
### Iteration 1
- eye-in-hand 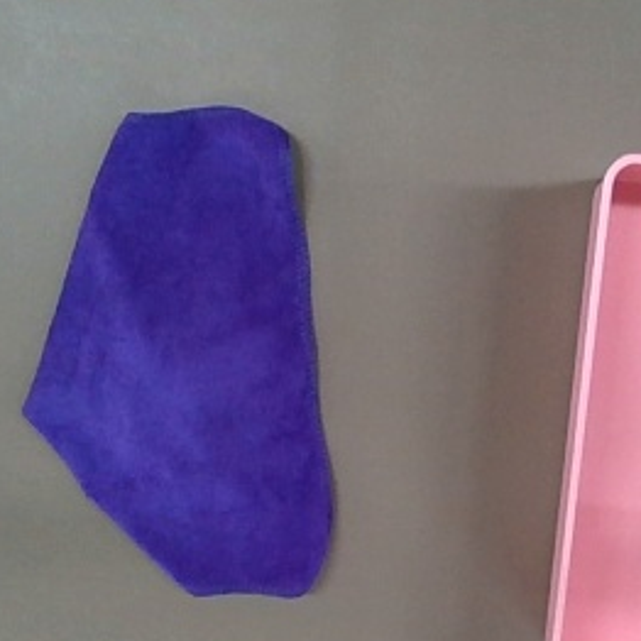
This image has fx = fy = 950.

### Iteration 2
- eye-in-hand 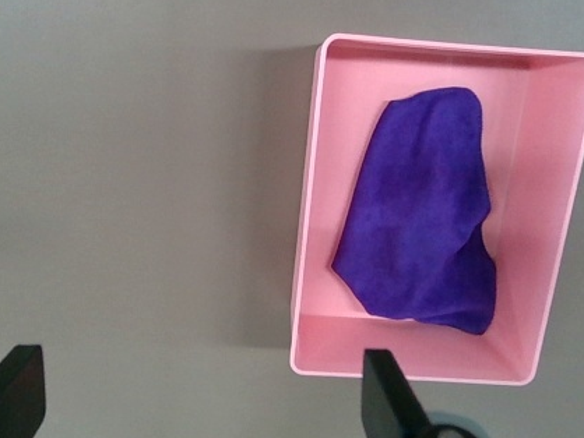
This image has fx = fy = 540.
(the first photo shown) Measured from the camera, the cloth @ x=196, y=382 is 55.9 cm away.
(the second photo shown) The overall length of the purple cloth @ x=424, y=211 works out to 24.3 cm.
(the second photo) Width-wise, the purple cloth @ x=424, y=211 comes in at 14.6 cm.
